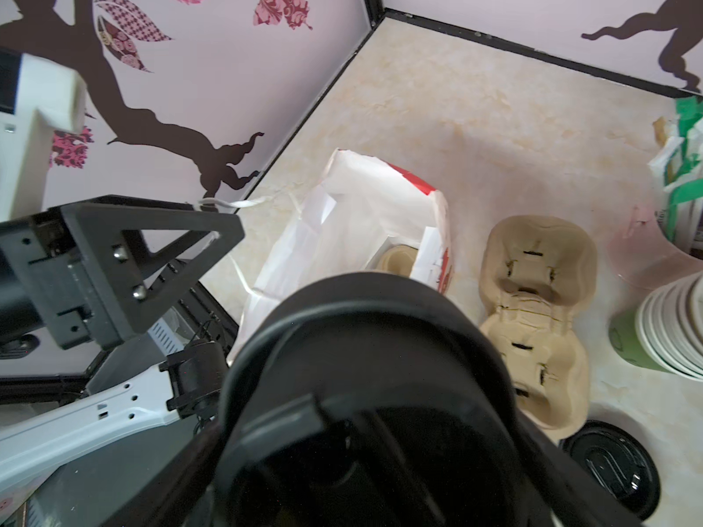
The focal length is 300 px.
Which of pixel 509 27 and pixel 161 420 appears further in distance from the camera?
pixel 509 27

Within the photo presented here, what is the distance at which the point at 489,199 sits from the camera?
1.580ft

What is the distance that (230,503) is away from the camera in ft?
0.225

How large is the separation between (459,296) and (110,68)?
0.604 metres

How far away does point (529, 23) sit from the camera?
52.2 centimetres

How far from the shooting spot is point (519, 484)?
0.071 meters

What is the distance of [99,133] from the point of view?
0.470 metres

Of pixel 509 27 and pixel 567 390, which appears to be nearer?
pixel 567 390

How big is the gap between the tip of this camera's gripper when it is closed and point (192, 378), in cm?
37.7

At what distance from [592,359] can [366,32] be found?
0.806 m

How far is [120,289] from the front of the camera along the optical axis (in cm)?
15.5

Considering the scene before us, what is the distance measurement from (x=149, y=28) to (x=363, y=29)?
48.2 cm

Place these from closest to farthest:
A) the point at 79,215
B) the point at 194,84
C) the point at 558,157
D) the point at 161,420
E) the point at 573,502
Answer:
the point at 573,502 < the point at 79,215 < the point at 161,420 < the point at 558,157 < the point at 194,84

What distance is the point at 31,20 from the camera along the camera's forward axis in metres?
0.368

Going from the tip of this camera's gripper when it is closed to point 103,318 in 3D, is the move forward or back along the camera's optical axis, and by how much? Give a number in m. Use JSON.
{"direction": "forward", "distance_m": 0.059}

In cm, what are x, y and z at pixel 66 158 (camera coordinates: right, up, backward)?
(-42.0, 14.5, -45.8)

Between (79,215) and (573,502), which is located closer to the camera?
(573,502)

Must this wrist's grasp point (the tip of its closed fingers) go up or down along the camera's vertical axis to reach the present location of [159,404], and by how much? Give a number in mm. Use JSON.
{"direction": "down", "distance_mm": 110}

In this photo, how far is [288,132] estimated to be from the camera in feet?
2.372

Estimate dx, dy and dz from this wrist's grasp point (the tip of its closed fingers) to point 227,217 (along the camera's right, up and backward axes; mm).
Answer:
(-84, 75, -93)

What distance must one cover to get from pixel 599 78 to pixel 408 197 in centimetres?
51.9

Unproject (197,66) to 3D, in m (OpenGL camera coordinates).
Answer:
(-0.265, 0.317, -0.518)

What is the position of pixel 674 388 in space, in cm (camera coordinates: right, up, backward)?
(39.6, -14.2, -34.3)

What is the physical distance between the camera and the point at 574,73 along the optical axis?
495 millimetres

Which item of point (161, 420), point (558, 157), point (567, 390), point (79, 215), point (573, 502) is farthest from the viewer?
point (558, 157)

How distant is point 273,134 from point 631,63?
2.304ft

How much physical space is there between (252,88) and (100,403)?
1.798ft
